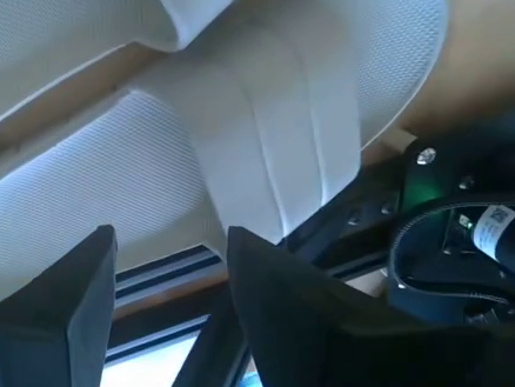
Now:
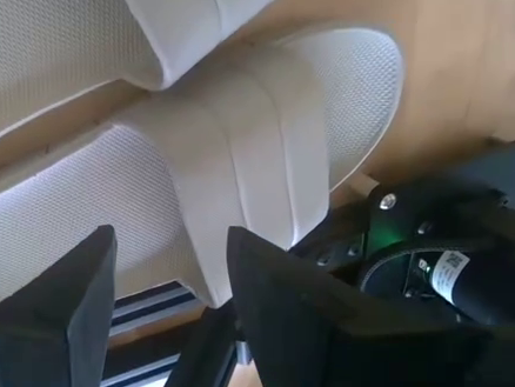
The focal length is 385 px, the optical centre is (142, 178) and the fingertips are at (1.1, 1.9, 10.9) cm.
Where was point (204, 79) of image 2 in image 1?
[221, 36]
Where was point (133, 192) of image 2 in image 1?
[155, 158]
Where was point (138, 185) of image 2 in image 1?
[159, 150]
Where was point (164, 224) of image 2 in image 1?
[187, 188]
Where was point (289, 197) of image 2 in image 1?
[317, 156]
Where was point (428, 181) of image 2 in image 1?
[471, 133]
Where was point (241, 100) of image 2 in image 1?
[263, 57]
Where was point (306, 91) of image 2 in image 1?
[334, 42]
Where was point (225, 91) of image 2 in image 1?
[244, 48]
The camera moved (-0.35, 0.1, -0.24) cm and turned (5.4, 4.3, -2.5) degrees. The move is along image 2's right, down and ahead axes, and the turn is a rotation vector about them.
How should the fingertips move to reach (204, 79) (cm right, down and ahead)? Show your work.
In image 1: (221, 36)
Lens distortion: small
Corrected for the turn = (221, 36) rotated by (-5.4, -4.3, 2.5) degrees = (195, 80)
Disparity in x = 195 - 204 = -9 px, too small to triangulate
Depth by eye ~ 15.9 cm
Right of the camera = (x - centre x) * depth / focal length = (204 - 142) * 15.9 / 385 = 2.6 cm
Down from the camera = (y - centre y) * depth / focal length = (79 - 178) * 15.9 / 385 = -4.1 cm
Offset = (right, down, depth) - fingertips = (2.6, -4.1, 15.9) - (1.1, 1.9, 10.9) = (1.5, -6.0, 5.0) cm
Between the fingers? no
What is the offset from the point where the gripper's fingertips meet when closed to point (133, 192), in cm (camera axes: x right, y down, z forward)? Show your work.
In image 1: (155, 158)
Lens distortion: small
Corrected for the turn = (155, 158) rotated by (-5.4, -4.3, 2.5) degrees = (126, 194)
Disparity in x = 126 - 133 = -7 px, too small to triangulate
Depth by eye ~ 18.5 cm
Right of the camera = (x - centre x) * depth / focal length = (133 - 142) * 18.5 / 385 = -0.4 cm
Down from the camera = (y - centre y) * depth / focal length = (192 - 178) * 18.5 / 385 = 0.7 cm
Offset = (right, down, depth) - fingertips = (-0.4, 0.7, 18.5) - (1.1, 1.9, 10.9) = (-1.5, -1.2, 7.6) cm
Between the fingers? no
